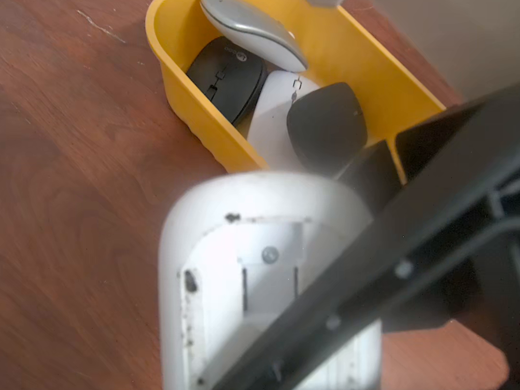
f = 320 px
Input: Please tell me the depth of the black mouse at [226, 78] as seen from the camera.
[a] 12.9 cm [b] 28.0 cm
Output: b
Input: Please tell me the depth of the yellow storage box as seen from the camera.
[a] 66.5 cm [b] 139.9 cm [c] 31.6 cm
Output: c
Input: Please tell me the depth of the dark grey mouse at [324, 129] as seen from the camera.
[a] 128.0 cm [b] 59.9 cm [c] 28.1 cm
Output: c
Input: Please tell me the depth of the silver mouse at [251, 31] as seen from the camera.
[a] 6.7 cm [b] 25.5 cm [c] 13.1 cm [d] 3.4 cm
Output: b
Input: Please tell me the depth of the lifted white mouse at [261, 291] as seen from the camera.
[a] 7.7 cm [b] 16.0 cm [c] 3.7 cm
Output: a
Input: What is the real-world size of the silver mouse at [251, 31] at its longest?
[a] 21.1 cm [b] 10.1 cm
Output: b
